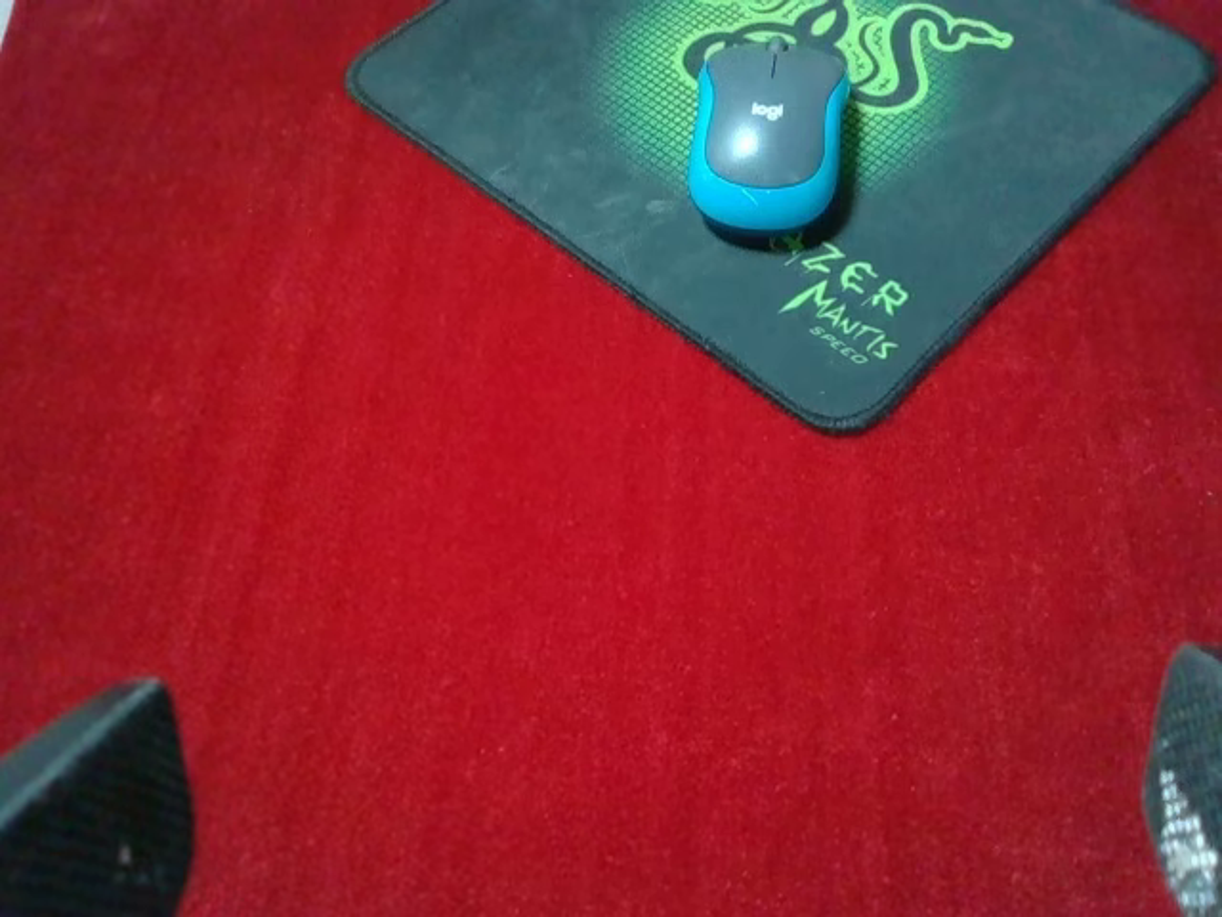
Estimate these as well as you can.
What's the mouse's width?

55mm

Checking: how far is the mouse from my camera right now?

417mm

